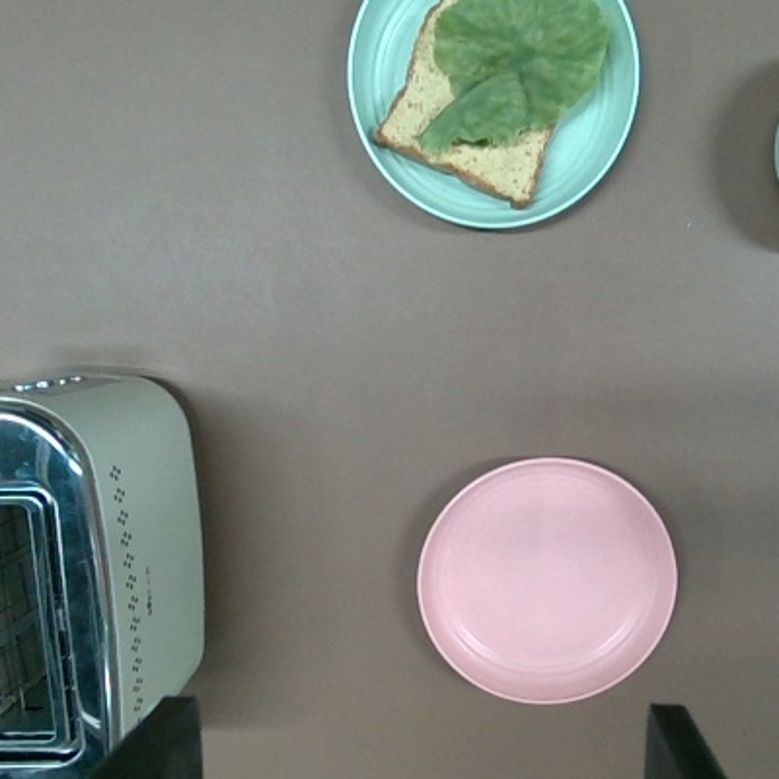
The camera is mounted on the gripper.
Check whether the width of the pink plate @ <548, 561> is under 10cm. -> No.
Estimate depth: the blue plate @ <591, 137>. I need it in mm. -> 531mm.
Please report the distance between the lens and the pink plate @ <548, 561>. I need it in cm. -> The pink plate @ <548, 561> sits about 59.9cm away.
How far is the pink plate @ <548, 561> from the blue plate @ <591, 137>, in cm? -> It's about 31.7cm.
